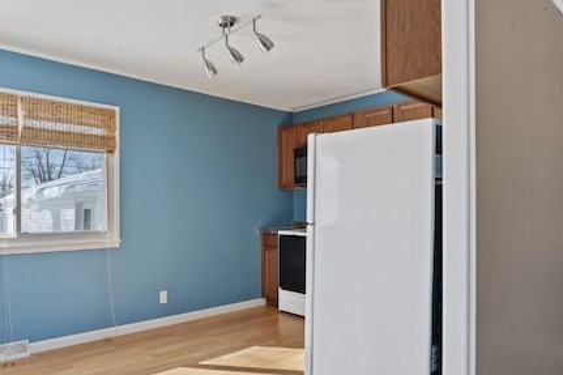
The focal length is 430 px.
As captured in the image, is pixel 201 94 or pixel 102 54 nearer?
pixel 102 54

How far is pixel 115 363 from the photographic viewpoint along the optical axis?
3.06 m

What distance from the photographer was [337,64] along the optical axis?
3.82m

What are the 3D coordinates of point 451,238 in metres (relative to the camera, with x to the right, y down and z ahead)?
(0.66, 0.20, 1.71)

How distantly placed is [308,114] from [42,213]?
3.26m

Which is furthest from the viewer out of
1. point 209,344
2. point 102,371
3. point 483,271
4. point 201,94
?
point 201,94

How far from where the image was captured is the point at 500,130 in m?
1.93

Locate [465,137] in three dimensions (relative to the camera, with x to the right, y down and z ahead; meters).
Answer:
(0.69, -0.19, 1.68)

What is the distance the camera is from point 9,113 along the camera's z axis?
3185 millimetres

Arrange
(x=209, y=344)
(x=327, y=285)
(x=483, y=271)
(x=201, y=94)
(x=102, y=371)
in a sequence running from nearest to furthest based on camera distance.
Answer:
1. (x=483, y=271)
2. (x=327, y=285)
3. (x=102, y=371)
4. (x=209, y=344)
5. (x=201, y=94)

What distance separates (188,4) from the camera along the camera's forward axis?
2.60 metres

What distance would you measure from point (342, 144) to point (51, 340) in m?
2.85

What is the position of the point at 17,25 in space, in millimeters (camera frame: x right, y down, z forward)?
(-1790, -1096, 2814)

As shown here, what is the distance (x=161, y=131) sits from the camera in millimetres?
4173

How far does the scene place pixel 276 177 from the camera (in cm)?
535

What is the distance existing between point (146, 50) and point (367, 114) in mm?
2279

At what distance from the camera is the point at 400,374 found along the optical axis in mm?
1969

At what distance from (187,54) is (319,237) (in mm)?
1964

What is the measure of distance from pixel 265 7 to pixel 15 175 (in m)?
2.32

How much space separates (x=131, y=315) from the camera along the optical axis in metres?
3.85

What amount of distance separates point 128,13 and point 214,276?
281cm

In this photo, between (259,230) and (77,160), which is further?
(259,230)

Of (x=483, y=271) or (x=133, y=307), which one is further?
(x=133, y=307)
